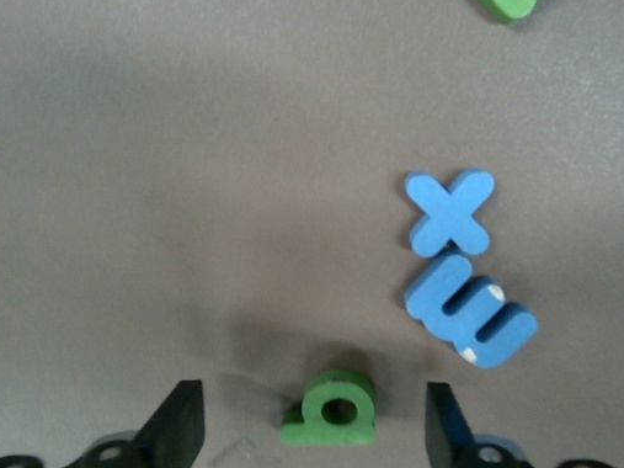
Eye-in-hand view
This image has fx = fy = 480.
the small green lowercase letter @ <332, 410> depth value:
16 cm
